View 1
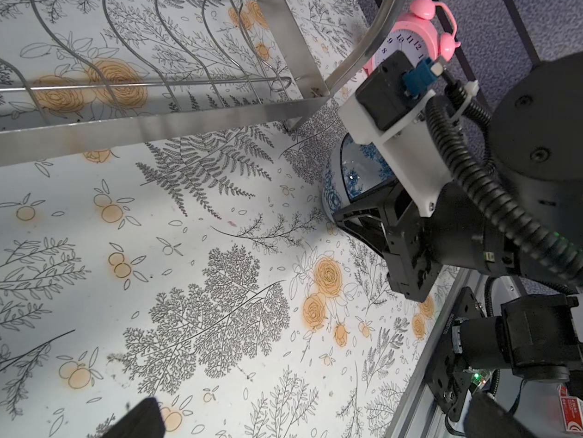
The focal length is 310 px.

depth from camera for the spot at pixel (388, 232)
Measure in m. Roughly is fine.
0.20 meters.
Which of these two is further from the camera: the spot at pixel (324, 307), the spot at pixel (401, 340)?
The spot at pixel (401, 340).
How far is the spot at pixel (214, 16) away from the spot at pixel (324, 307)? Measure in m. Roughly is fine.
0.30 meters.
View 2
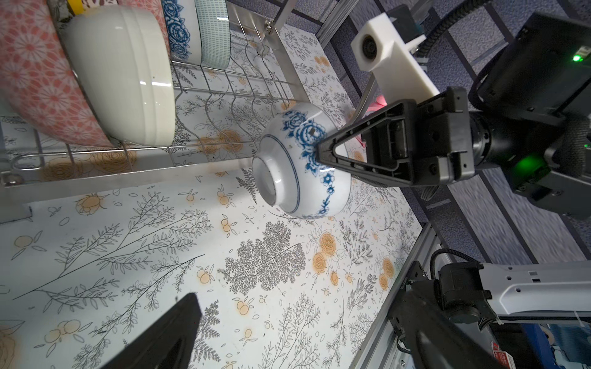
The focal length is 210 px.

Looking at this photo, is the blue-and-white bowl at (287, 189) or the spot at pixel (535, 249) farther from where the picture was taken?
The spot at pixel (535, 249).
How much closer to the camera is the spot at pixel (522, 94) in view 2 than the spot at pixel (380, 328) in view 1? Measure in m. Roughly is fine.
0.18 meters.
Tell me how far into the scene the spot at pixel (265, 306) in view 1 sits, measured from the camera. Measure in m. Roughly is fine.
0.26 meters.
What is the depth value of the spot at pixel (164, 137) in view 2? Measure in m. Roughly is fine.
0.19 meters.
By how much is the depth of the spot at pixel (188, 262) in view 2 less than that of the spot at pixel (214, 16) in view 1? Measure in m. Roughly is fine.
0.10 meters.
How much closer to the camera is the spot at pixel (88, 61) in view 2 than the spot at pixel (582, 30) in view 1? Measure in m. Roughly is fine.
0.32 meters.
